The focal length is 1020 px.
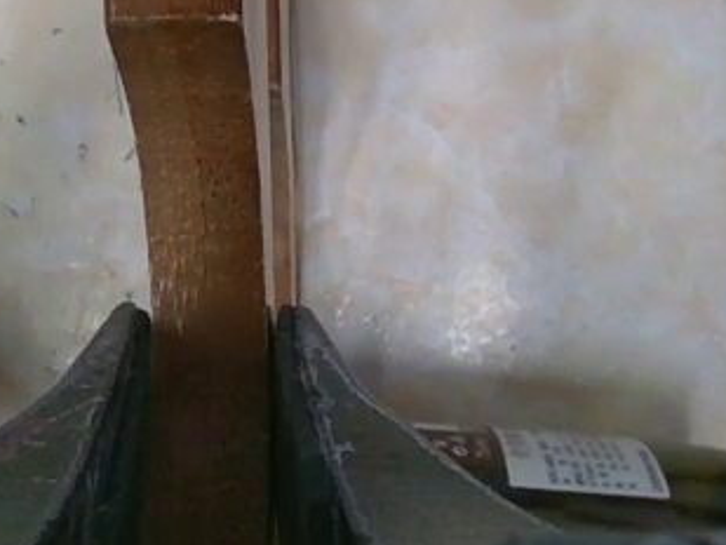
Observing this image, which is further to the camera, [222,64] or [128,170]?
[128,170]

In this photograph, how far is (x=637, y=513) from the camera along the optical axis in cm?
29.4

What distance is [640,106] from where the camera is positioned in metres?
0.370

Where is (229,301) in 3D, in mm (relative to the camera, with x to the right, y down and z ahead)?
(-16, 3, 120)

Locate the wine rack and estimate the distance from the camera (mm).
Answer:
[189,85], 113 mm

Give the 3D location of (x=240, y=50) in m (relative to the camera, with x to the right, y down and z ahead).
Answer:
(-0.014, -0.025, 0.110)

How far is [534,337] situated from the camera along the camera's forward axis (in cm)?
37.7

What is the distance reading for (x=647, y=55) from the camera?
0.368 metres

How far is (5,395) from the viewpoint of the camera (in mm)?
373

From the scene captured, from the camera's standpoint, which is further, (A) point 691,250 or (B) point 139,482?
(A) point 691,250

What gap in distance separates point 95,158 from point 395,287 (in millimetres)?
120

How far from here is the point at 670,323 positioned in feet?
1.243

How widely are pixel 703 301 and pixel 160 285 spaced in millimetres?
296

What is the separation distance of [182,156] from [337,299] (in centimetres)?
25.8

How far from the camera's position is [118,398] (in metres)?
0.105

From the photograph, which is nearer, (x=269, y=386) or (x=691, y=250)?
(x=269, y=386)

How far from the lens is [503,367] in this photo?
37.8 cm

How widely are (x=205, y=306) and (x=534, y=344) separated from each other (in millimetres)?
270
